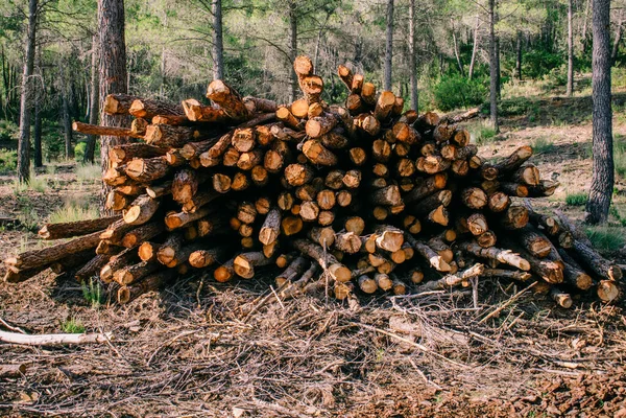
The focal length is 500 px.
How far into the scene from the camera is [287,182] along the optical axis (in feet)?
15.8

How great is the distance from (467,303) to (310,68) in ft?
8.62

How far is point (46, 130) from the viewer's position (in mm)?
32344

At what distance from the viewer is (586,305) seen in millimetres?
4602

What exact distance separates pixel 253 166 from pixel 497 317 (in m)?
2.56

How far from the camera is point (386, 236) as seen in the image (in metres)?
4.41

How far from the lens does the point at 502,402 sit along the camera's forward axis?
10.6 feet

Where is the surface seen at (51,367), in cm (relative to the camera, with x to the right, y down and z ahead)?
(-194, 118, 374)

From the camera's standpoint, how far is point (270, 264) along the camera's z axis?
5.20 meters

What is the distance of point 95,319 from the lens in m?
4.57

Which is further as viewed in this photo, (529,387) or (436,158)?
(436,158)

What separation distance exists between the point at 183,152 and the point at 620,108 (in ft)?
63.0

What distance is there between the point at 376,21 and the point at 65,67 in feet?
50.2

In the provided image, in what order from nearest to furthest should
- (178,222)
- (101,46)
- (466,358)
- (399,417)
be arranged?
(399,417), (466,358), (178,222), (101,46)

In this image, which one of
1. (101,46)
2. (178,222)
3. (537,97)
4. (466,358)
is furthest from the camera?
(537,97)

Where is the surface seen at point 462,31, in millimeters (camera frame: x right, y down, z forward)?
(10690, -12627, 35875)

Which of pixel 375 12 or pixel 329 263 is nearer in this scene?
pixel 329 263

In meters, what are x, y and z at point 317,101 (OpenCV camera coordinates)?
(0.05, -1.04, 4.90)

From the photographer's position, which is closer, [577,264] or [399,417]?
[399,417]

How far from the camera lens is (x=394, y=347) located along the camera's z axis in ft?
13.3

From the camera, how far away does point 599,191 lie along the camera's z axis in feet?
26.8

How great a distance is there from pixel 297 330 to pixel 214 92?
2265mm

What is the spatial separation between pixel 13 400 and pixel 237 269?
6.71 feet
